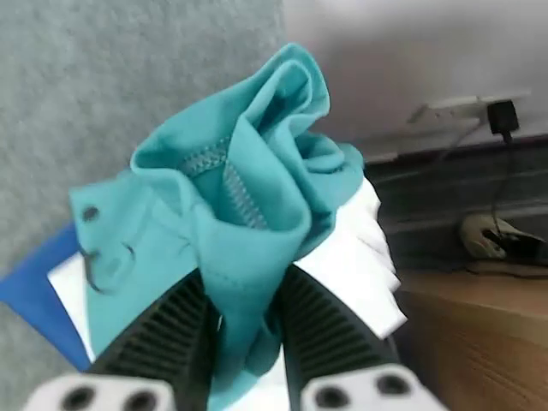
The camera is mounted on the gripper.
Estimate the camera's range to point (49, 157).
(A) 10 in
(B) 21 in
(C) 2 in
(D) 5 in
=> A
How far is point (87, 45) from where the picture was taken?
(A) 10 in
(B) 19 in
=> A
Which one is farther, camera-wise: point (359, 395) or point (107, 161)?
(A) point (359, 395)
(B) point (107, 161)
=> B
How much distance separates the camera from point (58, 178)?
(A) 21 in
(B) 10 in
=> B
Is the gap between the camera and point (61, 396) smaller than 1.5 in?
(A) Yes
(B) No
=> B
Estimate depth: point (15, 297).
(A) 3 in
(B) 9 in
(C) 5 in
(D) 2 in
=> B
